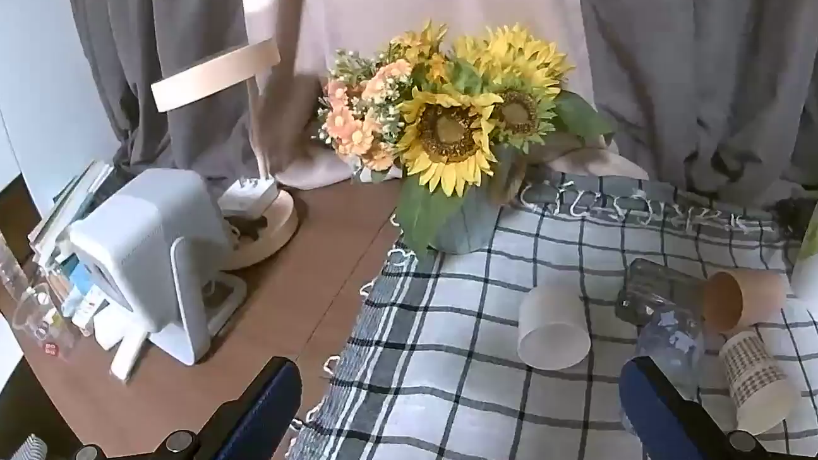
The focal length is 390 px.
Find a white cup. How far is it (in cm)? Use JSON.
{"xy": [554, 327], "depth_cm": 32.8}
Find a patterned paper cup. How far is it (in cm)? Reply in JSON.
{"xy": [757, 383], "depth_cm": 26.2}
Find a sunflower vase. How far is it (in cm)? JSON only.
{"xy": [458, 174], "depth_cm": 33.4}
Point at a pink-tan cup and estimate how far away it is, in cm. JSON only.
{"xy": [746, 299], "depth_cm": 33.3}
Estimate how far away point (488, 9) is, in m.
0.44
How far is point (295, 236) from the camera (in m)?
0.54
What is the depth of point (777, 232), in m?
0.48
